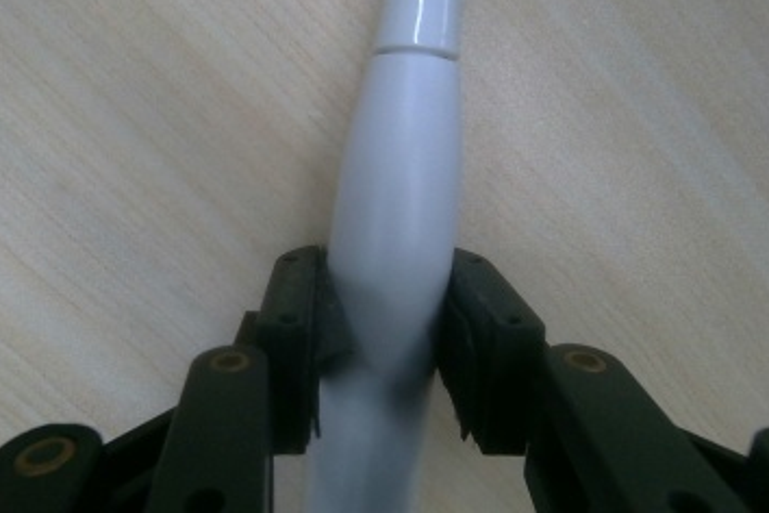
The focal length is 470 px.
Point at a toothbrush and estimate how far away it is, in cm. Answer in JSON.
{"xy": [394, 224], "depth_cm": 8.0}
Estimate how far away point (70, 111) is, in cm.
10.5
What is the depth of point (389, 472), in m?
0.09
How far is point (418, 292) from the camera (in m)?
0.08
